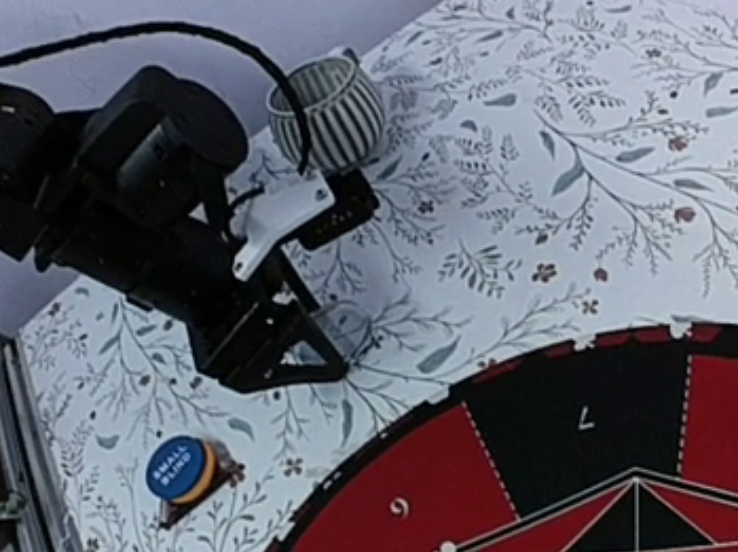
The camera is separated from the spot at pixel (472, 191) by 56 cm.
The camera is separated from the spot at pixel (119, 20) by 68 cm.
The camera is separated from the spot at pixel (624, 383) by 39 cm.
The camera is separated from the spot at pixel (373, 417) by 46 cm.
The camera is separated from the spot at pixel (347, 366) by 49 cm.
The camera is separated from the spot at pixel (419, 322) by 49 cm.
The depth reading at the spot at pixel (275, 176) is 68 cm.
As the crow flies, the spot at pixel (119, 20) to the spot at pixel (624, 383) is 59 cm.
